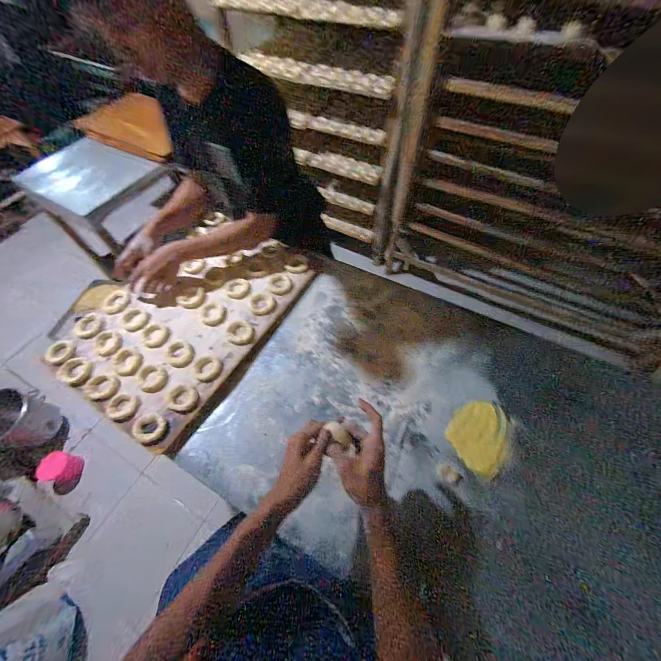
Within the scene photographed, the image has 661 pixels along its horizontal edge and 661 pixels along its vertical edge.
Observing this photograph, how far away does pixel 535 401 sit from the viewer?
0.53 meters

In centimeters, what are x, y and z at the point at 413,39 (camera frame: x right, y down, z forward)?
(32.0, -112.9, 112.6)

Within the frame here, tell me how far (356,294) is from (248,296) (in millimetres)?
285

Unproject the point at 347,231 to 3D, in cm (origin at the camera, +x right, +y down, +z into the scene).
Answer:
(10.4, -62.1, 181.2)

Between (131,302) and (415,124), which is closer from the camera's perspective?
(131,302)

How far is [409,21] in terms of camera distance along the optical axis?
110.7 cm

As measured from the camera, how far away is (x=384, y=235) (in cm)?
178.0

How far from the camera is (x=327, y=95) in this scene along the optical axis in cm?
137.9

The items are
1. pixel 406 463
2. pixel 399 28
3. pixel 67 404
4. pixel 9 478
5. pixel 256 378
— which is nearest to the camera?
pixel 406 463

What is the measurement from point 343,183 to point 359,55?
531mm

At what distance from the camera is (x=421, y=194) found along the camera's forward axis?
60.79 inches

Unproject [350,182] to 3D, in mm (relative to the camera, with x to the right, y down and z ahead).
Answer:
(113, -830, 1630)

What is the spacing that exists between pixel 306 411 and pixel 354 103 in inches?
57.20

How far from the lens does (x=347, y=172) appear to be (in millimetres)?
1558

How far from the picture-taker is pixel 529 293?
1251 millimetres

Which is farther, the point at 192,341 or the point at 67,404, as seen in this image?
the point at 67,404

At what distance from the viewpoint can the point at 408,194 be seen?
5.115 feet

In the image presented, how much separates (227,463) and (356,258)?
1.61 m

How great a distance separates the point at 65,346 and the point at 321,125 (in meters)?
1.45

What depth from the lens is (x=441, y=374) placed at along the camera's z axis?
66.6 cm

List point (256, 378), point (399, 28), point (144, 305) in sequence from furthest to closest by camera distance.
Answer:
point (399, 28)
point (144, 305)
point (256, 378)

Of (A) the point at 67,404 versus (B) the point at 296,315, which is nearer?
(B) the point at 296,315

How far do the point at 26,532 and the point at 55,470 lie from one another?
0.31 m
